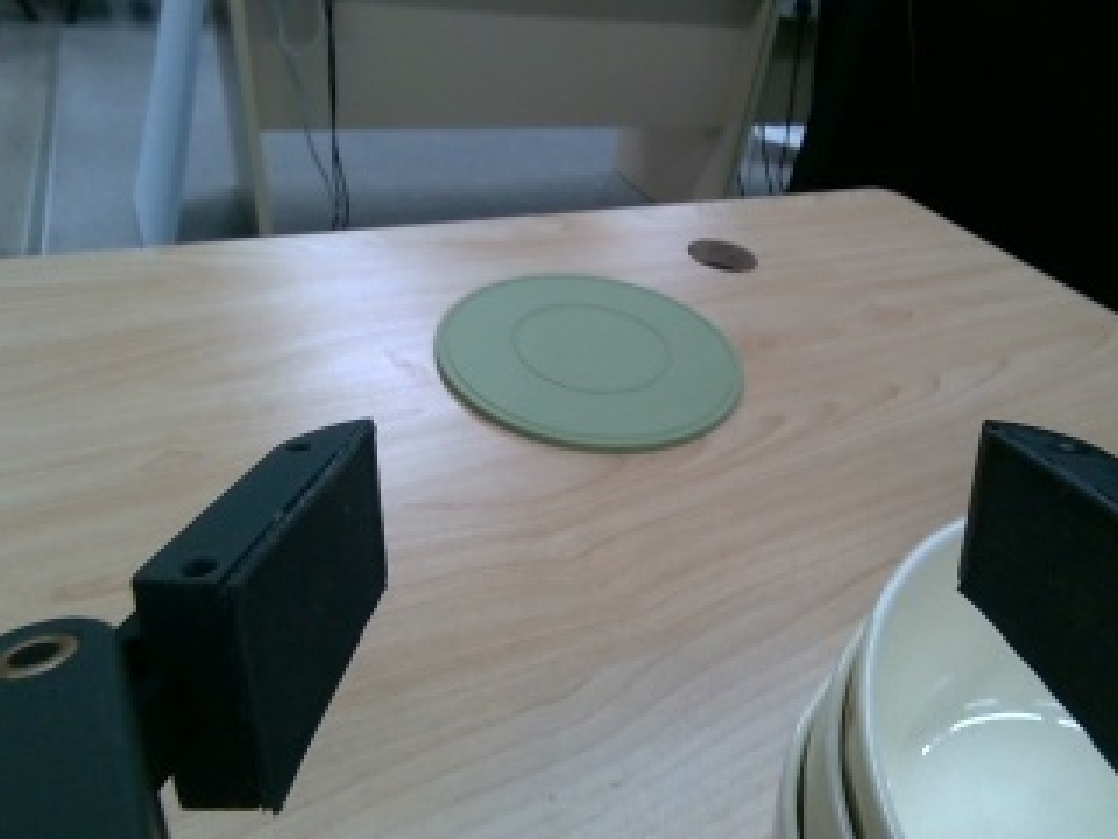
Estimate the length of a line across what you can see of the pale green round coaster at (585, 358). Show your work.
Actual size ≈ 15.7 cm
Edge pixels: (438, 363), (738, 363)
Size in the image = 738 - 438 = 300 px
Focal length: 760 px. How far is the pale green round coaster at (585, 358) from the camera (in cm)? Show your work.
Depth = focal length * actual size / size in the image = 760 * 15.7 / 300 = 39.8 cm
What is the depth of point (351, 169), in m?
2.226
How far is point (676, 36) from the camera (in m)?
1.652
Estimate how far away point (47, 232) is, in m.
1.659
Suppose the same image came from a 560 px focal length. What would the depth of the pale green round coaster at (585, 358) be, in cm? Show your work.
Depth = focal length * actual size / size in the image = 560 * 15.7 / 300 = 29.3 cm
